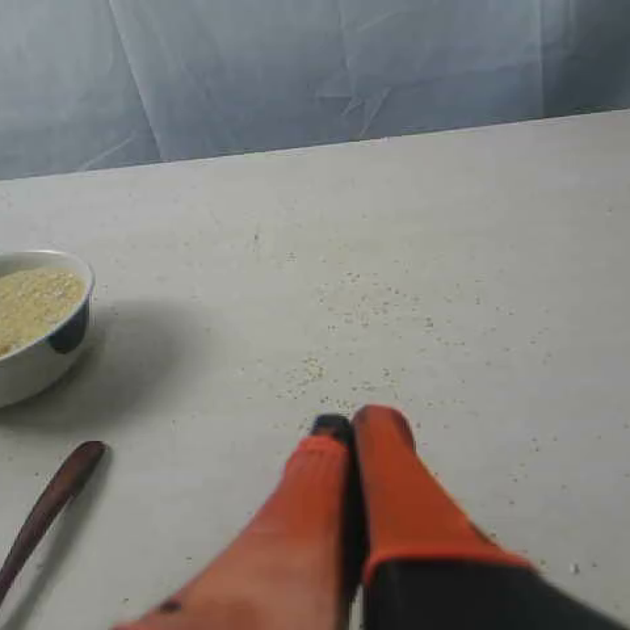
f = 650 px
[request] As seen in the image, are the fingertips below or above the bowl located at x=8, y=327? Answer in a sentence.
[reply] In the image, the fingertips are below the bowl located at x=8, y=327.
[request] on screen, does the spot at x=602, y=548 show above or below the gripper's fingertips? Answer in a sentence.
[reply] In the photo, the spot at x=602, y=548 is below the gripper's fingertips.
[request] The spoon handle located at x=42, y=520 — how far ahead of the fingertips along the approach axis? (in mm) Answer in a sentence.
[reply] The spoon handle located at x=42, y=520 lies ahead of the gripper tips, along the gripper axis, by 156 mm.
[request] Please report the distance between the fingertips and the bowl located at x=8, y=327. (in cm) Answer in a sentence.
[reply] From the end effector fingertips to the bowl located at x=8, y=327 it is 33.6 cm.
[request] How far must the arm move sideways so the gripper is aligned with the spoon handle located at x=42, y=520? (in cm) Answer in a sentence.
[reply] The lateral offset of the spoon handle located at x=42, y=520 from the gripper fingertips is 14.6 cm to the left.
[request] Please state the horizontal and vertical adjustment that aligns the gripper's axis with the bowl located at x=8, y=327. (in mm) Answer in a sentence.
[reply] In the gripper's frame, pointing the fingers straight at the bowl located at x=8, y=327 calls for a shift of 200 mm to the left and 84 mm down.
